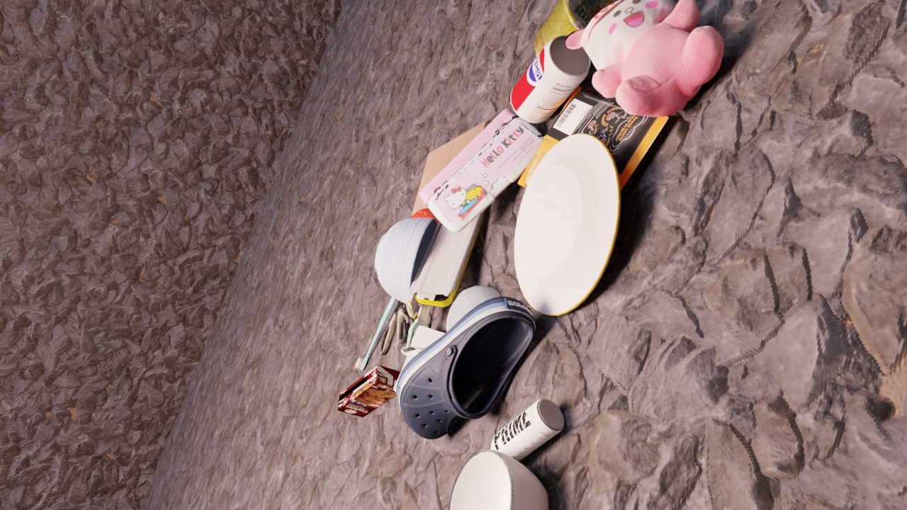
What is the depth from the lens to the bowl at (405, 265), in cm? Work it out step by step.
Edge pixels: (429, 218), (395, 299)
Actual size across the view ~ 14.4 cm
Apparent size = sqrt((429 - 395)**2 + (299 - 218)**2) = 88 px
Focal length ~ 650 px
Depth = focal length * actual size / apparent size = 650 * 14.4 / 88 = 106.4 cm
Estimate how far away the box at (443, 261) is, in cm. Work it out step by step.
Edge pixels: (476, 216), (424, 324)
Actual size across the view ~ 19.1 cm
Apparent size = sqrt((476 - 424)**2 + (324 - 216)**2) = 120 px
Depth = focal length * actual size / apparent size = 650 * 19.1 / 120 = 103.5 cm
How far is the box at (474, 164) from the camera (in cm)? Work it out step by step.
Edge pixels: (435, 218), (532, 124)
Actual size across the view ~ 20.9 cm
Apparent size = sqrt((532 - 435)**2 + (218 - 124)**2) = 135 px
Depth = focal length * actual size / apparent size = 650 * 20.9 / 135 = 100.6 cm
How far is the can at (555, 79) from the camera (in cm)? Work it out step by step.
Edge pixels: (579, 48), (524, 120)
Actual size across the view ~ 12.9 cm
Apparent size = sqrt((579 - 524)**2 + (120 - 48)**2) = 91 px
Depth = focal length * actual size / apparent size = 650 * 12.9 / 91 = 92.1 cm
